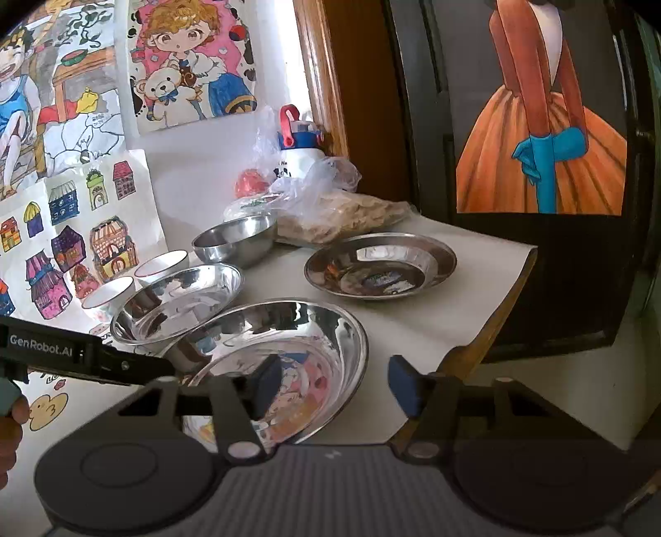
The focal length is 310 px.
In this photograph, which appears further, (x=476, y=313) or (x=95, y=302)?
(x=95, y=302)

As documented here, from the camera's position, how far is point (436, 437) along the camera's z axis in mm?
59

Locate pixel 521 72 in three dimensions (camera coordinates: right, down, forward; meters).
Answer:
(0.482, -0.553, 0.529)

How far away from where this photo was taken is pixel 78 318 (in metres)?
0.361

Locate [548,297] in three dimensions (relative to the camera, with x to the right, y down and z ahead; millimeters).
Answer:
(709, 35, 831)

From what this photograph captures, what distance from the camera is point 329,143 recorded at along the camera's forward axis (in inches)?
22.58

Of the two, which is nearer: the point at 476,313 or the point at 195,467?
the point at 195,467

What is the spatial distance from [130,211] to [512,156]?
0.877 m

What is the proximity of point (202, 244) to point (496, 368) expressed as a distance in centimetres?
102.6

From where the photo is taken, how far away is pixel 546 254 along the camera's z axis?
30.06 inches

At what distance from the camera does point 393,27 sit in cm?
54.3

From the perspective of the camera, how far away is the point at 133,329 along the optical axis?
0.288 m

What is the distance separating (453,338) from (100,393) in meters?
0.322

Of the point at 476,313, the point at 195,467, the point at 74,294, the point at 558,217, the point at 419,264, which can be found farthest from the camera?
the point at 558,217

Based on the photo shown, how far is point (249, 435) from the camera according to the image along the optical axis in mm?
60

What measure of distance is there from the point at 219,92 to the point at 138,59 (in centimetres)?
18.7

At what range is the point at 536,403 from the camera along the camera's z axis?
0.066 metres
